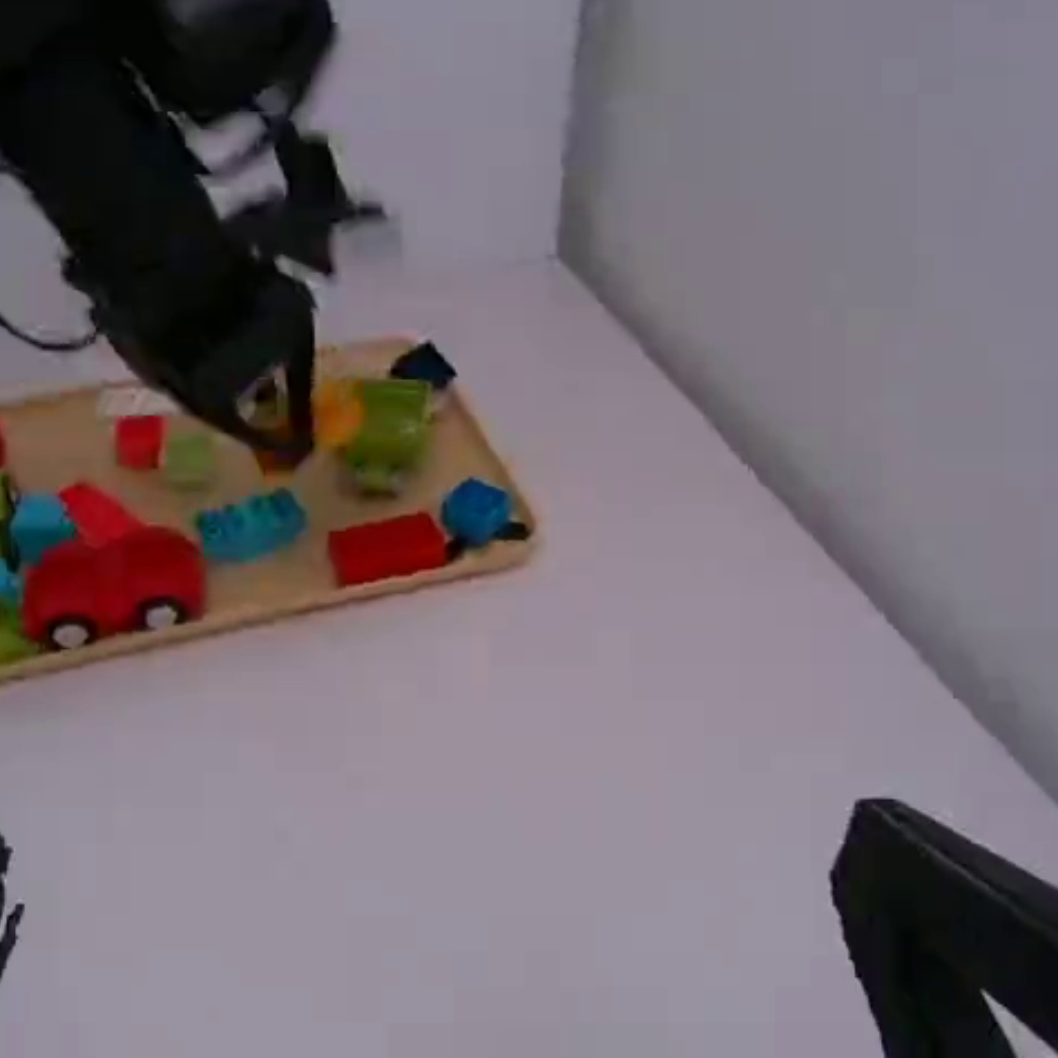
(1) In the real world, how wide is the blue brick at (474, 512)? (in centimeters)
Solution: 3.6 cm or so.
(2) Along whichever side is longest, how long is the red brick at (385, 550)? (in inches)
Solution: Best guess, 2.6 in.
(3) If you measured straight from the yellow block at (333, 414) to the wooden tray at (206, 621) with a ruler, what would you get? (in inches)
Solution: They're about 6.3 in apart.
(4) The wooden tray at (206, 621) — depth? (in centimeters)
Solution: I'd estimate 47.6 cm.
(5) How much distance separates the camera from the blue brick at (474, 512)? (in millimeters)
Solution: Depth: 520 mm.
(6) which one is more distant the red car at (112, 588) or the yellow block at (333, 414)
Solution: The yellow block is deeper.
